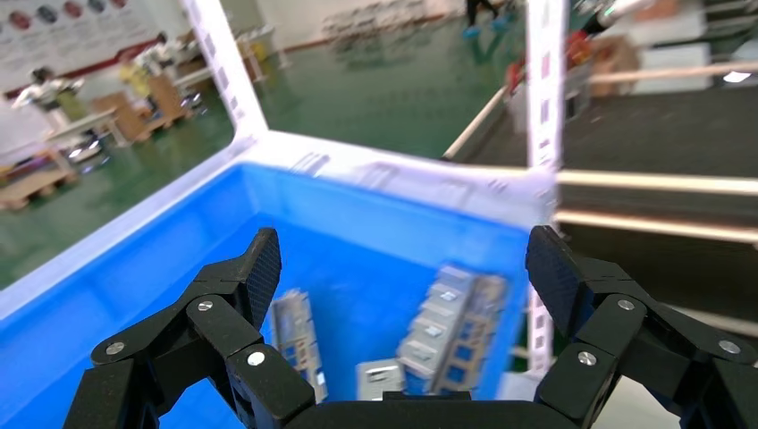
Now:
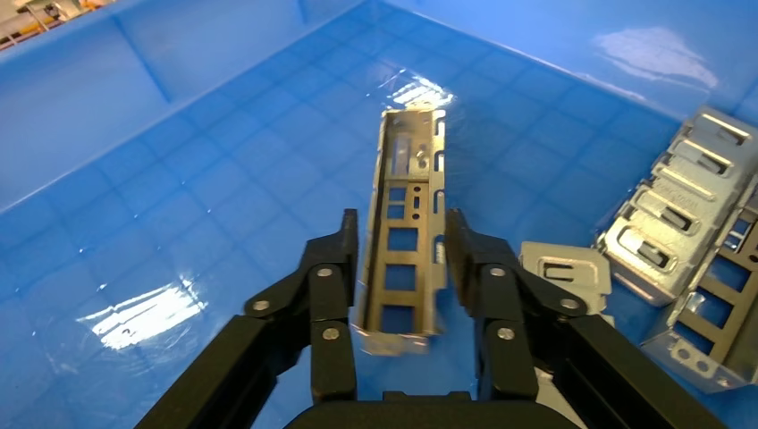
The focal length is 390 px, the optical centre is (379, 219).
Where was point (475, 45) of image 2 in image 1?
[323, 240]
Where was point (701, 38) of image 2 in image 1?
[429, 231]
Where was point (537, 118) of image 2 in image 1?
[363, 283]
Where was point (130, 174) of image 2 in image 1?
hidden
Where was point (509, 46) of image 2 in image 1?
[343, 238]
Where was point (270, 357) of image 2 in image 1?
on the gripper
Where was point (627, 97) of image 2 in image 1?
[411, 261]
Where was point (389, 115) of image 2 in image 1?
[272, 302]
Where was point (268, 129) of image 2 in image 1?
hidden
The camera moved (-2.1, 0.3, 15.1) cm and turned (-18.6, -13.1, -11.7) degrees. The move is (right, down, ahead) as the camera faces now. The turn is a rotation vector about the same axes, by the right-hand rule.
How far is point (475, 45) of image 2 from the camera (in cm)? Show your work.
In image 1: (323, 240)
Lens distortion: small
Corrected for the turn = (323, 240) rotated by (18.6, 13.1, 11.7) degrees = (423, 108)
Shift in y = 108 - 45 = 63 px
Pixels from centre = 108 - 219 = -111 px
Depth = (focal length · move down - pixels from centre · move ahead) / shift = (390 · 0.3 - (-111) · 15.1) / 63 = (117 - (-1676.1)) / 63 = 1793.1 / 63 = 28.5 cm
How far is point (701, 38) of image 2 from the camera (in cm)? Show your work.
In image 1: (429, 231)
Lens distortion: small
Corrected for the turn = (429, 231) rotated by (18.6, 13.1, 11.7) degrees = (538, 119)
Shift in x = 538 - 701 = -163 px
Pixels from centre = 538 - 379 = 159 px
Depth = (focal length · move right - pixels from centre · move ahead) / shift = (390 · (-2.1) - 159 · 15.1) / (-163) = (-819 - 2400.9) / (-163) = -3219.9 / (-163) = 19.8 cm
